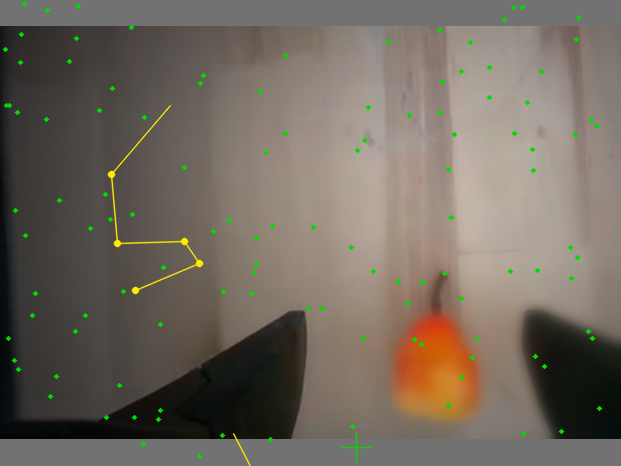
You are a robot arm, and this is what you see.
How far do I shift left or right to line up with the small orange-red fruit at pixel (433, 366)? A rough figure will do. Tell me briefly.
Estimate: 0.01 metres to the right.
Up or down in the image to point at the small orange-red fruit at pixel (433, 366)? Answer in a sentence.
Head down to aim at the small orange-red fruit at pixel (433, 366).
